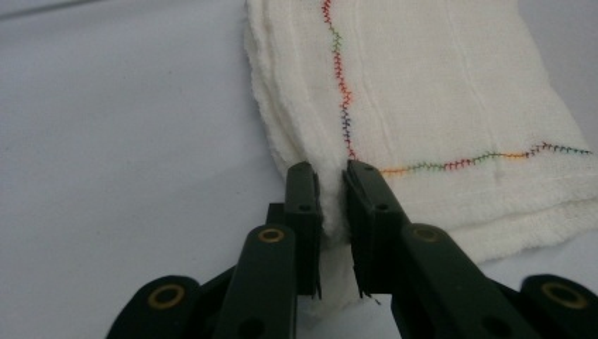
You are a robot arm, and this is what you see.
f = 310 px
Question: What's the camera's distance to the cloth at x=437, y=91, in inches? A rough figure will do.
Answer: 5 in

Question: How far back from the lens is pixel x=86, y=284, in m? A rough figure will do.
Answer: 0.10 m

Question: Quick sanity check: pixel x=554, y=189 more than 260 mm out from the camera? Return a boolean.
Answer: false

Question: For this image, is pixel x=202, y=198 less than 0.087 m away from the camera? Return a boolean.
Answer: false

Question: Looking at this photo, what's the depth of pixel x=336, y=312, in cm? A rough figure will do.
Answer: 9 cm

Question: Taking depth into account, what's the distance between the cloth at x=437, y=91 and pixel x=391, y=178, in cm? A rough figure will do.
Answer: 5 cm

